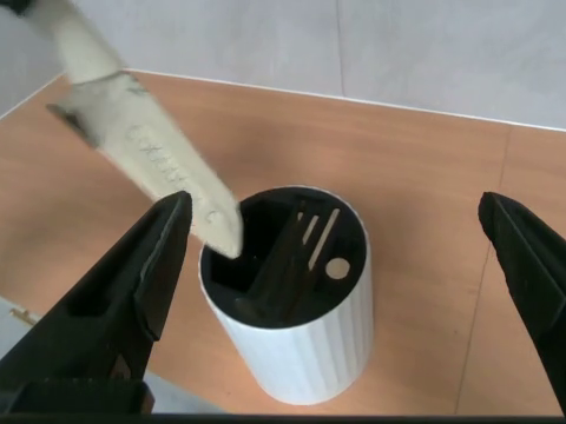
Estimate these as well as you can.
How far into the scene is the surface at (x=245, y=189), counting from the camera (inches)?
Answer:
25.8 inches.
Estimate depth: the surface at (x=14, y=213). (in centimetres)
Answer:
76.2 centimetres.
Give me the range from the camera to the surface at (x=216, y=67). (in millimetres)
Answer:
832 millimetres.
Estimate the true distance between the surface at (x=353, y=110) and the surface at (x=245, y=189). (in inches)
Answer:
10.3 inches.
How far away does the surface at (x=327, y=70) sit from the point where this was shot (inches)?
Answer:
27.9 inches.
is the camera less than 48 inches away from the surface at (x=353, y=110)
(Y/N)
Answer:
Y.
